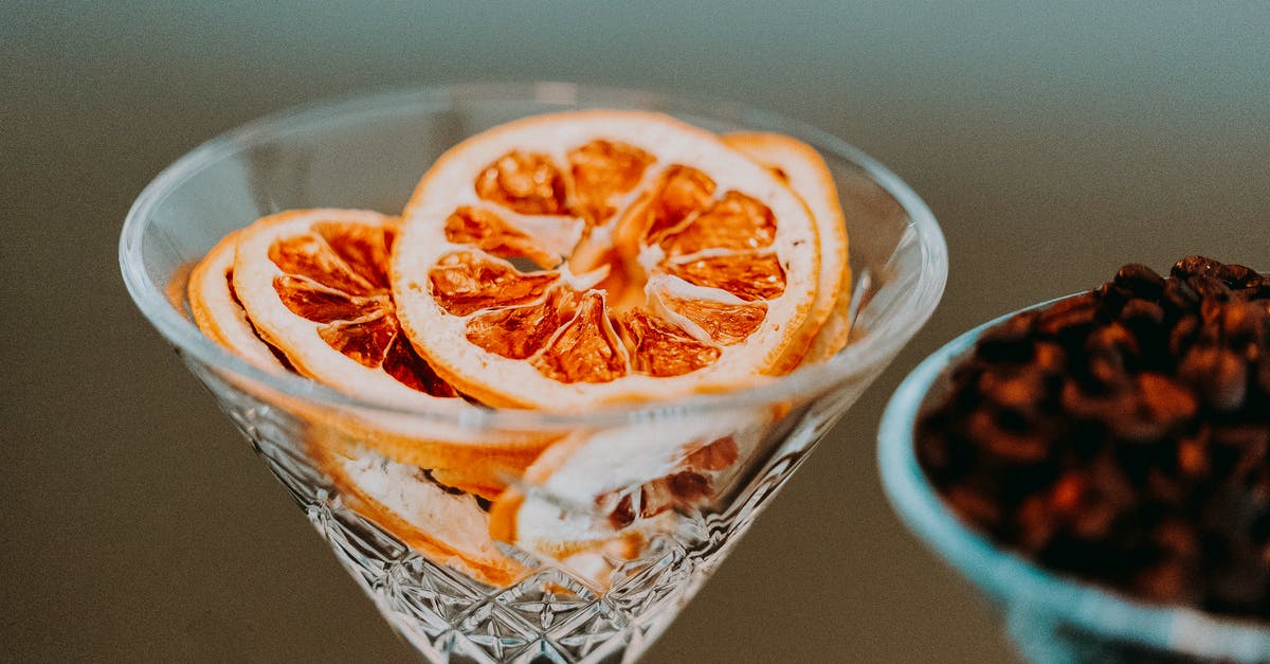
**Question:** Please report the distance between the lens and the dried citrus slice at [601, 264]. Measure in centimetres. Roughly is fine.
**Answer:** 25

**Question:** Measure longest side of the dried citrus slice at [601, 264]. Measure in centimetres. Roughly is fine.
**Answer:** 6

